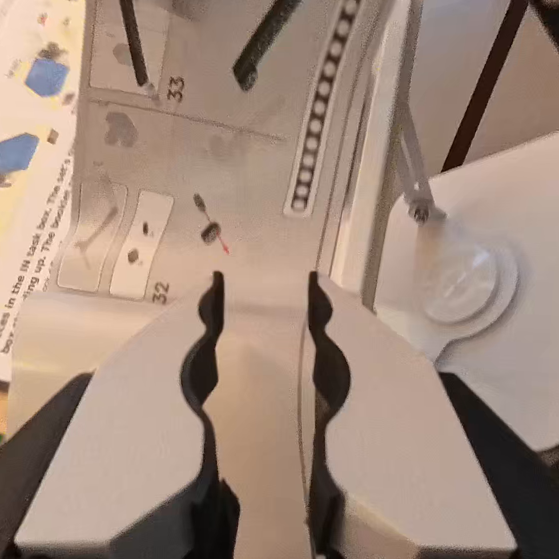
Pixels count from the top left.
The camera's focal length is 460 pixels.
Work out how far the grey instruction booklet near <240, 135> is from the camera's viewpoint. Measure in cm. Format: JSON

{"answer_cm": 20.8}

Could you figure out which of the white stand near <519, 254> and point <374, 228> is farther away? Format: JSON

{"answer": "white stand near <519, 254>"}

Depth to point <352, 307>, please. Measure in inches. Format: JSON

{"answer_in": 4.5}

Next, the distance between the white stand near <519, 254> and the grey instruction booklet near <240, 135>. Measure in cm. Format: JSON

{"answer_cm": 22.8}

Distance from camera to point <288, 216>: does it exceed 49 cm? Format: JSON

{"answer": false}

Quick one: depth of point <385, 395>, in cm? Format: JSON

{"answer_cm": 8.6}

